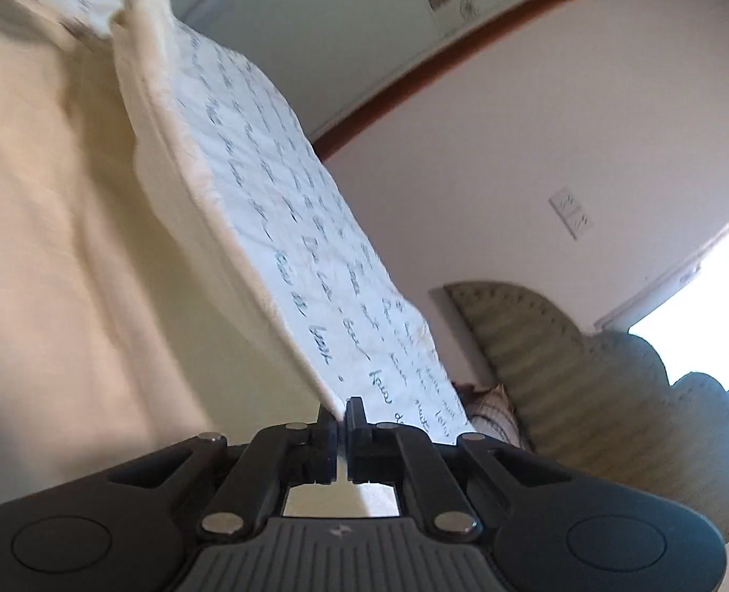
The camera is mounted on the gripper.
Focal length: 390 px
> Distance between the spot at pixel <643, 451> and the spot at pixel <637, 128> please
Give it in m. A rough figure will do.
That's roughly 1.19 metres.
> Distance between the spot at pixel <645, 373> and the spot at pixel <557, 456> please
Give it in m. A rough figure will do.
That's roughly 0.42 metres.
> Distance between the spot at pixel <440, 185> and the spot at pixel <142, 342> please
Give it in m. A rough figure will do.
That's roughly 1.45 metres.
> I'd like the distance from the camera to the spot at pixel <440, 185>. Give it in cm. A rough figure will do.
Around 145 centimetres.
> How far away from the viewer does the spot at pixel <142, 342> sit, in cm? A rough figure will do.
The depth is 13 centimetres.
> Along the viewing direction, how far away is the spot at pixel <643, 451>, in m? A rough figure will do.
1.04 metres from the camera.
